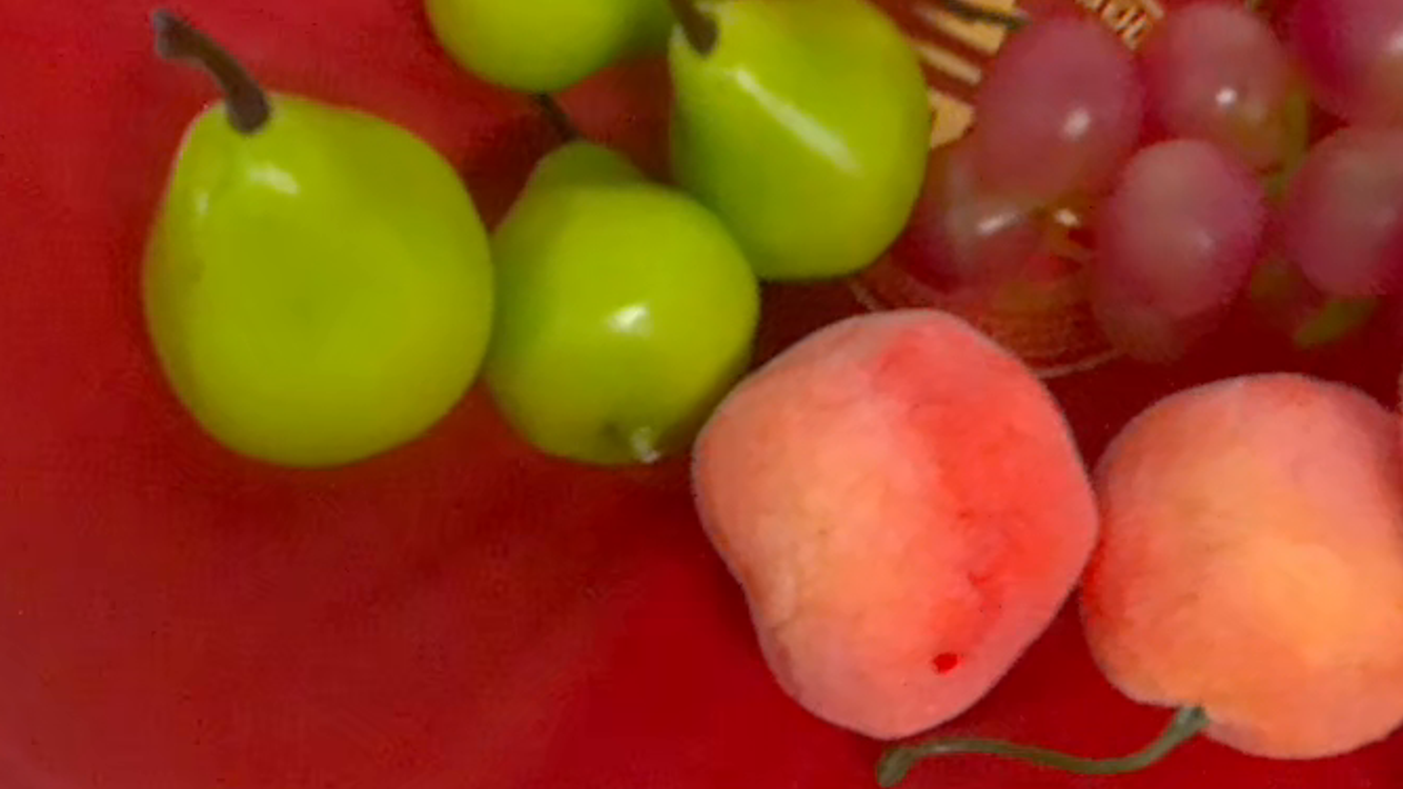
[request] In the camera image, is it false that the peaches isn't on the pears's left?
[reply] no
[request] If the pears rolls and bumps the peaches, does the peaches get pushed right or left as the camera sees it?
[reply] right
